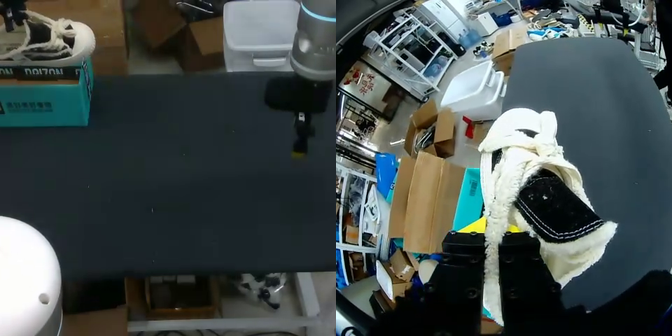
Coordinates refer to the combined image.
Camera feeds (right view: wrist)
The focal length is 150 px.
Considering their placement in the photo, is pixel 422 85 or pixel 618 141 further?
pixel 422 85

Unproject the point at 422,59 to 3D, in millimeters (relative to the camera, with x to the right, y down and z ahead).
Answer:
(-1521, -2125, 1968)

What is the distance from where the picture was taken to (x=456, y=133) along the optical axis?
178.6 cm

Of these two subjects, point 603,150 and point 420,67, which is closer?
point 603,150

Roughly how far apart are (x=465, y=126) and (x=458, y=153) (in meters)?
0.35

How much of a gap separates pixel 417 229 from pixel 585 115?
0.79 meters

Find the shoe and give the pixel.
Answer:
(546, 203)

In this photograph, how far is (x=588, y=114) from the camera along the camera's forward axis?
0.40 m

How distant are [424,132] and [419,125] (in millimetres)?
137

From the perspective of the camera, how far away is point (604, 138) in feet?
1.16

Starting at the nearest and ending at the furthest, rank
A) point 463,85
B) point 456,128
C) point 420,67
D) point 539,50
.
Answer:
1. point 539,50
2. point 463,85
3. point 456,128
4. point 420,67

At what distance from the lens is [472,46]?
265.0 centimetres

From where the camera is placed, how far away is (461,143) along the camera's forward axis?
5.505 ft

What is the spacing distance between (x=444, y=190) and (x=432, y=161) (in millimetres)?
150

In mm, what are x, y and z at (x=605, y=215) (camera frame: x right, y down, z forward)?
(261, 123, 300)

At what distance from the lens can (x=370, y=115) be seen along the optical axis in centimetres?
265.8

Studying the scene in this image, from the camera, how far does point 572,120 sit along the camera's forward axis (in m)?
0.41

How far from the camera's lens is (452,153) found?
1.68 metres
